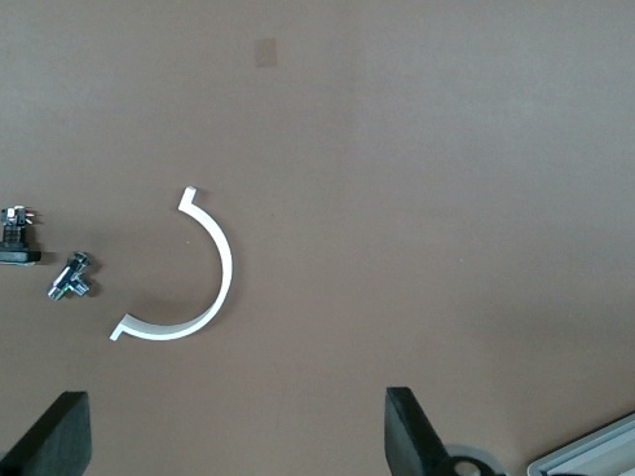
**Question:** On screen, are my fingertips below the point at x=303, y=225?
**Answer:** yes

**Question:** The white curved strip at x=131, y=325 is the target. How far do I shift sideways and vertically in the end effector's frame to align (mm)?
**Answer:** 147 mm left; 100 mm down

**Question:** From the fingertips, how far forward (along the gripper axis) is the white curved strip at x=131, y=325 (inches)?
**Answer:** 15.3 in

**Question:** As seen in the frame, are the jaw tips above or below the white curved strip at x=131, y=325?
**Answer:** below

